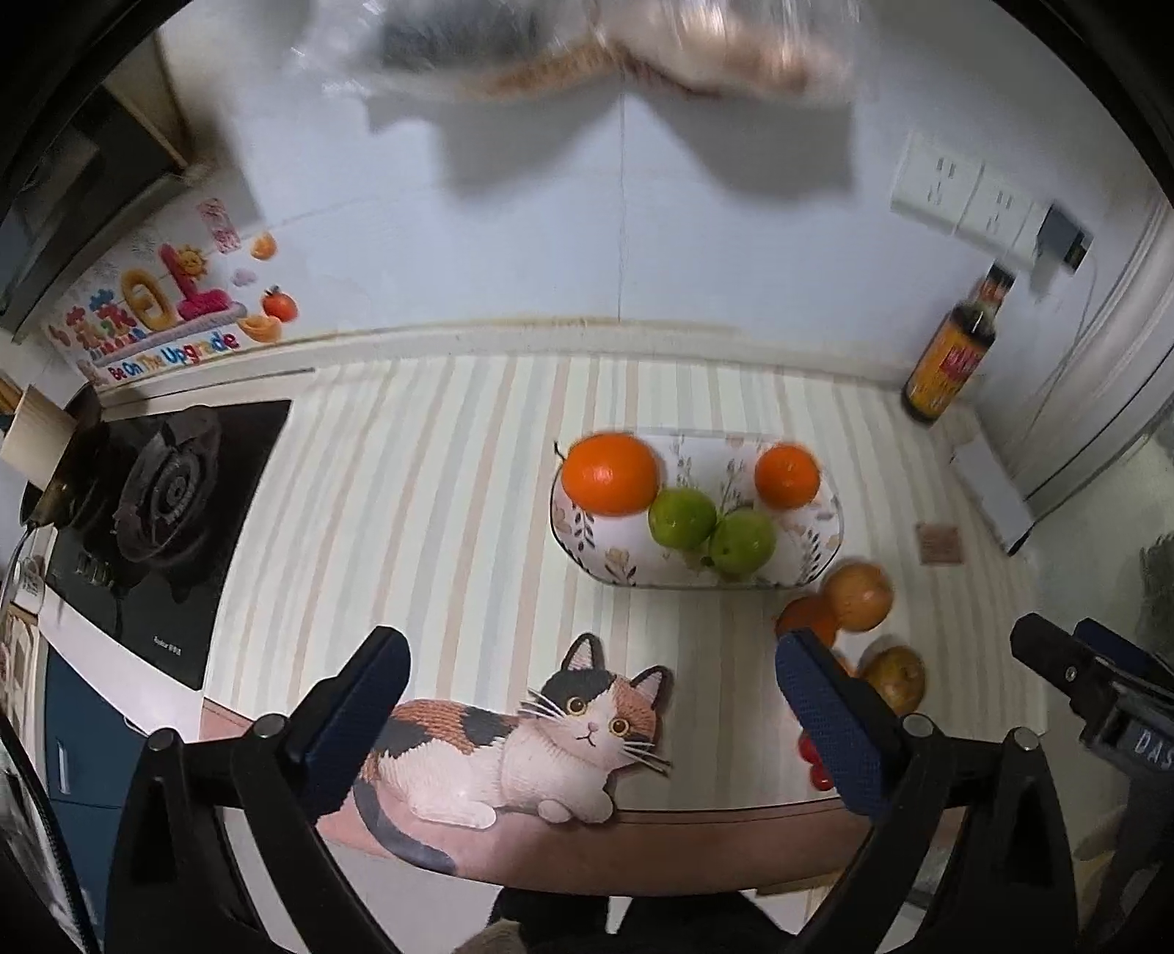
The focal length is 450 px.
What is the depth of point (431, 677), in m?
0.351
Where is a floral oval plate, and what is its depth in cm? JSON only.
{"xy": [617, 551], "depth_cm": 39.5}
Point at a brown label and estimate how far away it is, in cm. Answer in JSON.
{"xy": [952, 356], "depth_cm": 37.2}
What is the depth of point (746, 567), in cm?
34.6
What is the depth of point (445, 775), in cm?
30.9
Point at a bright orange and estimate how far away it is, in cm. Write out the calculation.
Pixel: (609, 472)
Opposite edges: (562, 474), (658, 474)
Size in pixels = 658 − 562 = 96 px
Real size ≈ 7.9 cm
Depth = focal length × real size ÷ size in pixels = 450 × 7.9 ÷ 96 = 37.0 cm
